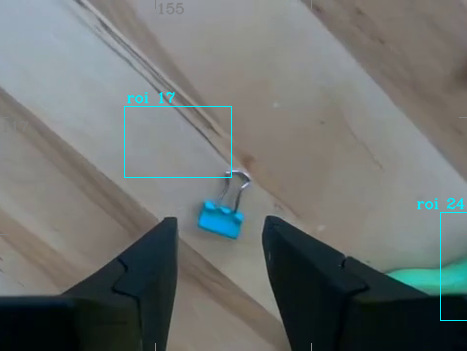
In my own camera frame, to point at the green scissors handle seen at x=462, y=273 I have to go down.
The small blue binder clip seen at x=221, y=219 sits 0.6in from the gripper's fingertips.
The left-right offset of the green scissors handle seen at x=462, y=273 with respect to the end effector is 3.6in right.
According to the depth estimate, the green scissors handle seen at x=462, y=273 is 4.7in from the camera.
